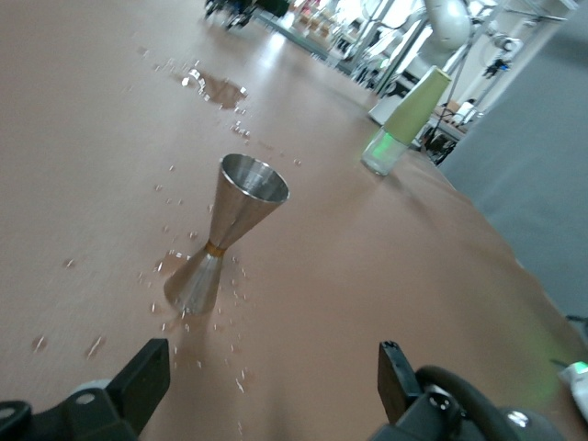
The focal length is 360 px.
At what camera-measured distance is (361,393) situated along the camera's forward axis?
0.958ft

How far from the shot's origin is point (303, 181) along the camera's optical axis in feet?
1.818

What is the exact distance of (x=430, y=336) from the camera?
0.408 m

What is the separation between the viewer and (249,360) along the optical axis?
0.261 metres

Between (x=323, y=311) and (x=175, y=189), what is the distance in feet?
0.641

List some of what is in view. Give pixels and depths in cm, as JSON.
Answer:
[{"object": "jigger", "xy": [225, 243], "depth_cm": 24.8}]

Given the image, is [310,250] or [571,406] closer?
[310,250]

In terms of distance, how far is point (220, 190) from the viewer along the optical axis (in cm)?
21.9

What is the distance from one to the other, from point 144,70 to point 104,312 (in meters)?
0.459

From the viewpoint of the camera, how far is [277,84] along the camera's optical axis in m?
0.921

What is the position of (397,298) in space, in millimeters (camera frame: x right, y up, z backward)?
(123, -90, -434)

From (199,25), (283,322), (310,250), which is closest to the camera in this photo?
(283,322)

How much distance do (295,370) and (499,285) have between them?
53.0 centimetres

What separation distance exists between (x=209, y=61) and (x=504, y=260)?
2.592 feet

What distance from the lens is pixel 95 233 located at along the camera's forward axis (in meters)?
0.274

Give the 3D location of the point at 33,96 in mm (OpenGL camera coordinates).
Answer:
(-271, 132, -363)

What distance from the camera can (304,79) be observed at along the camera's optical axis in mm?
1174
